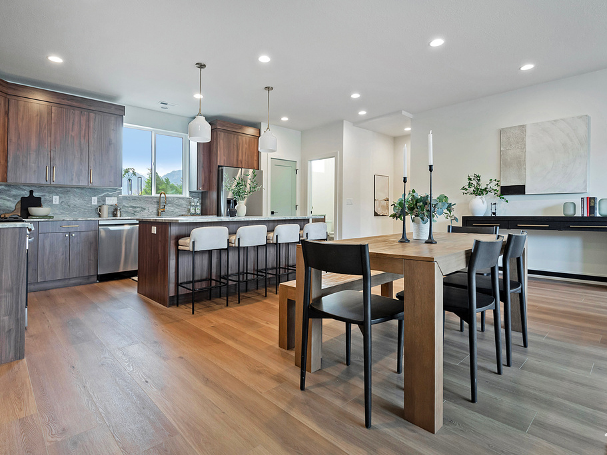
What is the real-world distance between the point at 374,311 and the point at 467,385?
2.35 ft

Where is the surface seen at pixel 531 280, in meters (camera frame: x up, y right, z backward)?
(-0.75, 3.24, -4.82)

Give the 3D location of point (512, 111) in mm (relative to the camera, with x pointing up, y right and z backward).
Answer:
(1701, 3061, -4953)

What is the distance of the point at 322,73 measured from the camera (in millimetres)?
4213

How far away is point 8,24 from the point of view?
2.99m

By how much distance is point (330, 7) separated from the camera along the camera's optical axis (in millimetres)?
2851

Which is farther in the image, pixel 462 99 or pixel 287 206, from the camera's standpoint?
pixel 287 206

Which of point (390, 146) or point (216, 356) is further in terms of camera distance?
point (390, 146)

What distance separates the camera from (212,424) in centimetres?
145

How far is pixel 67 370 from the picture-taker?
1920 millimetres

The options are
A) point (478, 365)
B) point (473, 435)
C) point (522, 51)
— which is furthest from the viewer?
point (522, 51)

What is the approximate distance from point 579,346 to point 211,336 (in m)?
2.62

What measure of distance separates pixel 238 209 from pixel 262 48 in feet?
6.36

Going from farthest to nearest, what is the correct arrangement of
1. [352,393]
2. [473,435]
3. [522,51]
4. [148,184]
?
[148,184] → [522,51] → [352,393] → [473,435]

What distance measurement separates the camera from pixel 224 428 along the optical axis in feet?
4.68

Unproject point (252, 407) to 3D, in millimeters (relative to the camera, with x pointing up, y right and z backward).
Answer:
(-865, -248, -1583)

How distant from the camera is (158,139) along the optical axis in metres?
5.71

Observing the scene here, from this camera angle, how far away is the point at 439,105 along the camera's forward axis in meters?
5.64

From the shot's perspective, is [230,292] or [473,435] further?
[230,292]

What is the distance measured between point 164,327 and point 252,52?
2.97 metres

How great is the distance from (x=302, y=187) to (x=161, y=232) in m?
4.15

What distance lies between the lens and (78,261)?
4288 mm

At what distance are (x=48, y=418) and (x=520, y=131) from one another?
5.89 metres
